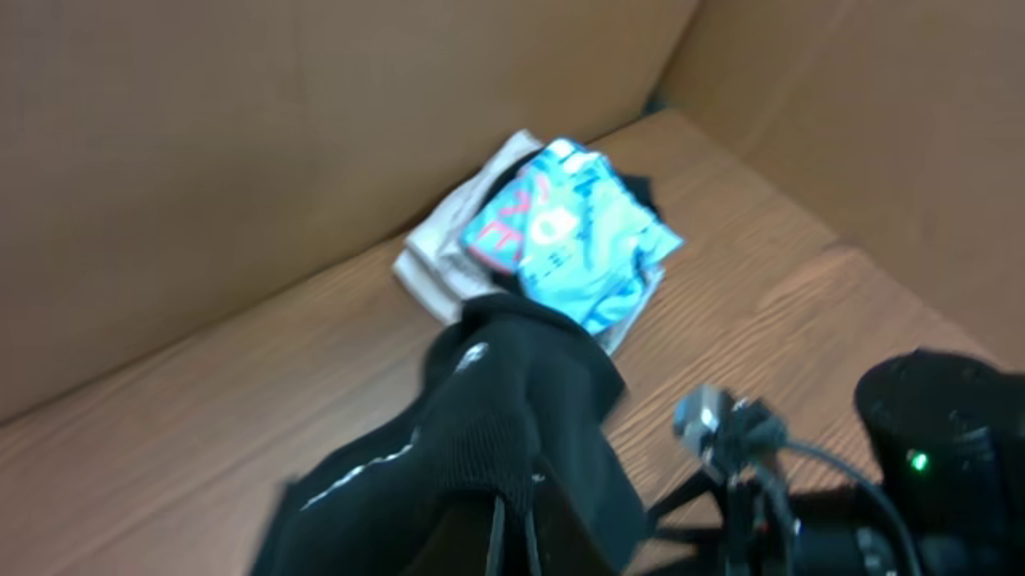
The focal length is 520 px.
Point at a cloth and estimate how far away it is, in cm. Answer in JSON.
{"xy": [564, 232], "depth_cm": 56.9}
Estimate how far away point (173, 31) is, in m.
0.334
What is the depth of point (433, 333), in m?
0.642
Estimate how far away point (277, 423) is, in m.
0.553
